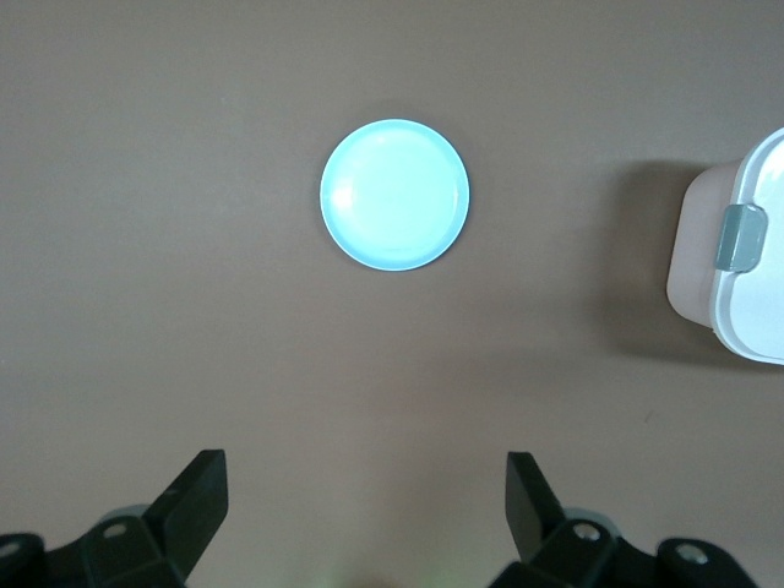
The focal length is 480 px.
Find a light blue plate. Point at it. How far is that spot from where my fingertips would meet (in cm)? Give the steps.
Where the fingertips would meet: pixel (366, 478), depth ≈ 16.4 cm
Light blue plate: pixel (393, 180), depth ≈ 60.1 cm
Ahead = object depth - fingertip depth = 60.1 - 16.4 = 43.7 cm
Right of the fingertips ≈ 0.8 cm
Down from the fingertips ≈ -21.2 cm
Straight-line distance = √(ahead² + right² + down²) = √(43.7² + 0.8² + (-21.2)²) = 48.6 cm
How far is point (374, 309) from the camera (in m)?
0.627
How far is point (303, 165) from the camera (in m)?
0.604
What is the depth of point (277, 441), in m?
0.653
